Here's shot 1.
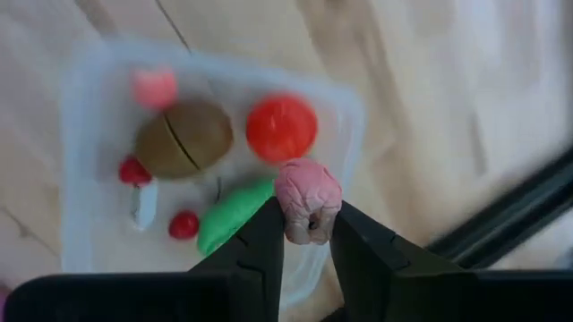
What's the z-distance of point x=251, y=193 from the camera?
0.223 meters
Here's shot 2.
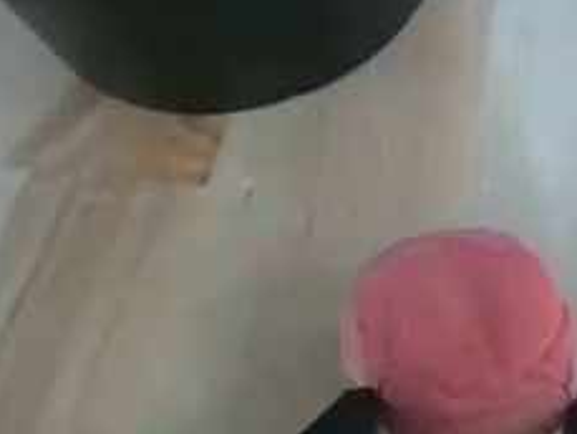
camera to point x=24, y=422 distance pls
0.131 meters
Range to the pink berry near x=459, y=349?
0.099 meters
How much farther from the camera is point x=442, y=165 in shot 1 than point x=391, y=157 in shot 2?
0.174 meters
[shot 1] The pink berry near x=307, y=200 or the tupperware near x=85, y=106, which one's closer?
The pink berry
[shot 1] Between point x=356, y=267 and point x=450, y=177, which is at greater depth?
Point x=450, y=177
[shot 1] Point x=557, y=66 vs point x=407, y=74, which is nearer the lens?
Point x=407, y=74
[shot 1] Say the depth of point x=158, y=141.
0.179 meters
